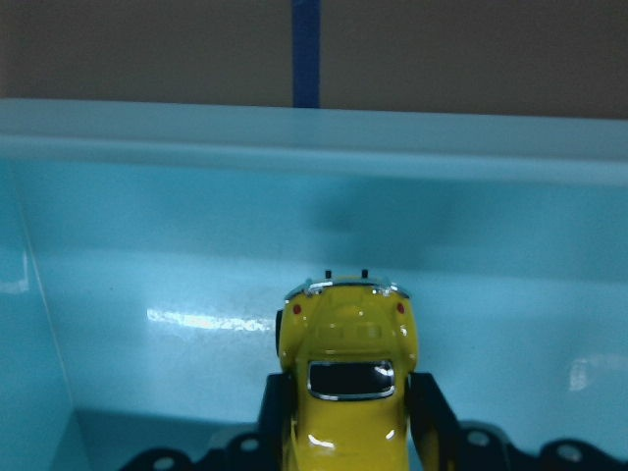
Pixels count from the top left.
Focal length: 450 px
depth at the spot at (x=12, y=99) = 0.18 m
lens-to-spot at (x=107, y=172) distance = 0.19 m
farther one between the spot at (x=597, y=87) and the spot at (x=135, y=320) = the spot at (x=135, y=320)
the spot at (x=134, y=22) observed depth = 0.17 m
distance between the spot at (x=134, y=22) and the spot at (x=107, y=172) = 0.06 m
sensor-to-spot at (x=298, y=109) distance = 0.17 m
